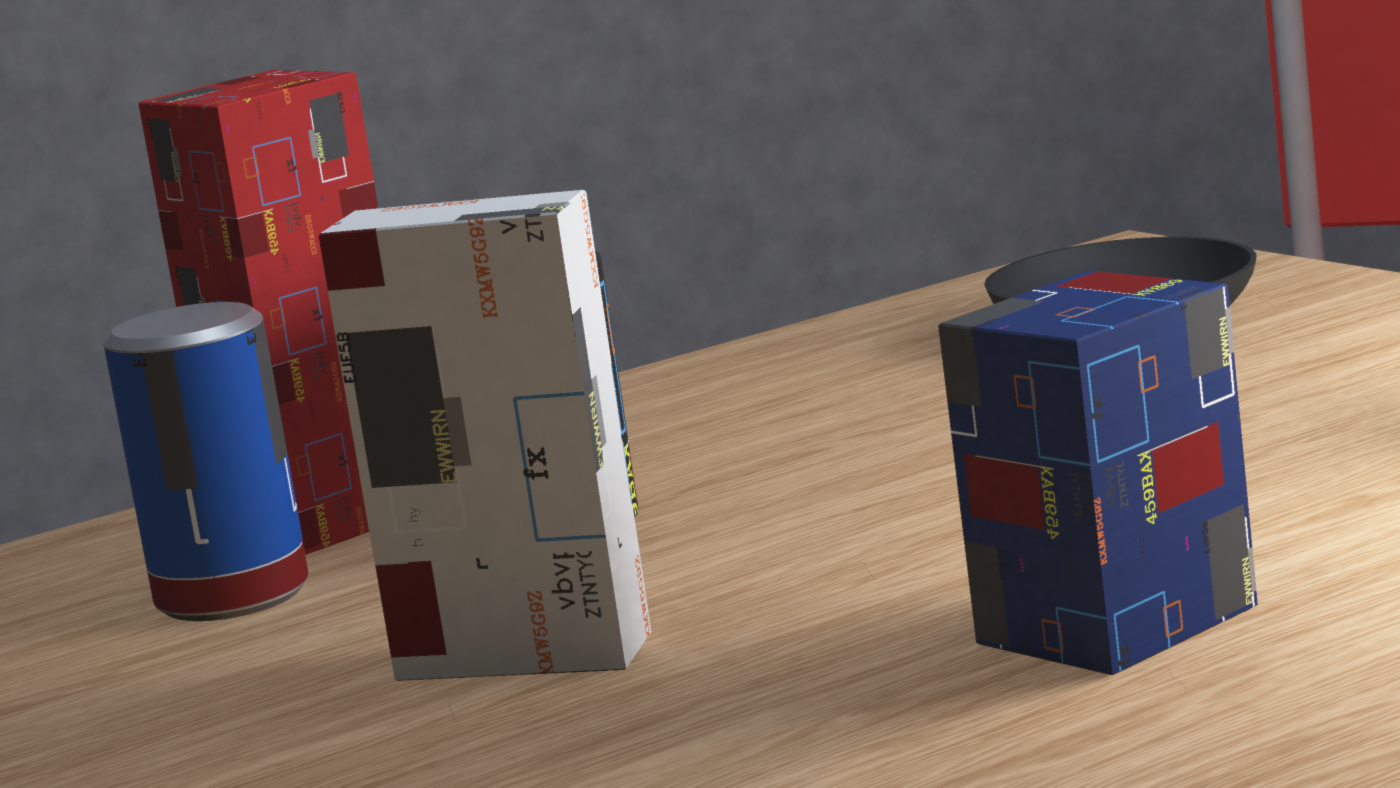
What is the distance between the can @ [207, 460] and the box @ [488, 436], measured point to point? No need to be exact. About 17 cm.
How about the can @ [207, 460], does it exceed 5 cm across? Yes.
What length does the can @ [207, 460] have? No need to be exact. About 13 cm.
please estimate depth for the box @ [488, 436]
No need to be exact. About 110 cm.
